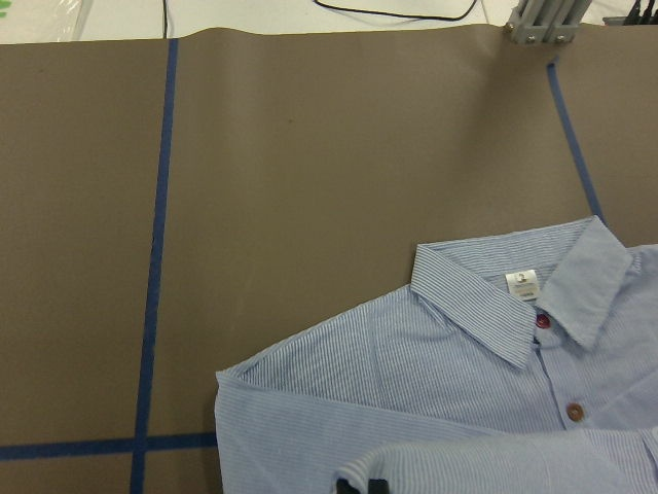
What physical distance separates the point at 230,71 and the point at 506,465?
1.419 feet

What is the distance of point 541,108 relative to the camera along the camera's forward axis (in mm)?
485

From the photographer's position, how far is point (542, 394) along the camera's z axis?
368 millimetres

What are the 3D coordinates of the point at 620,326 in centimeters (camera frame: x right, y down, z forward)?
(24.0, 6.3, 39.3)

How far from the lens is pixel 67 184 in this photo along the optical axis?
0.437 m

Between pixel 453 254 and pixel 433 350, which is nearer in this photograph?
pixel 433 350

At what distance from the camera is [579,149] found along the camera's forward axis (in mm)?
467

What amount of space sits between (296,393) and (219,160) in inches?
8.92

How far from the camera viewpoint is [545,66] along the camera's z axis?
0.507 meters

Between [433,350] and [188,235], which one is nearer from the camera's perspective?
[433,350]

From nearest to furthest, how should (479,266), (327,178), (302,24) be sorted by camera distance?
(479,266) < (327,178) < (302,24)

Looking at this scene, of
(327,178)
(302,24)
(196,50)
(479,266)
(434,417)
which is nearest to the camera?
(434,417)

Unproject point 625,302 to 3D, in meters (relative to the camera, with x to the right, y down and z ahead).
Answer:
(0.250, 0.044, 0.403)

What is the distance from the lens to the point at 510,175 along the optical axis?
45.3cm

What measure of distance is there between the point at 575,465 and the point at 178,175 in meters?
0.378

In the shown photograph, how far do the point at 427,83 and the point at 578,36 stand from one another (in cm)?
18.8

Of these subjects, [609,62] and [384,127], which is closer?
[384,127]

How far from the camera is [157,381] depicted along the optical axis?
0.369 meters

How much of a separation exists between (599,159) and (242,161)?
1.132 feet

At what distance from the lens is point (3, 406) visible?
0.358 meters

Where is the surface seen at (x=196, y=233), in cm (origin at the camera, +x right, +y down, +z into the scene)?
(-11.7, -1.5, 42.0)

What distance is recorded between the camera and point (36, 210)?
0.425 m

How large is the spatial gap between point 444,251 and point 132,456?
295 millimetres
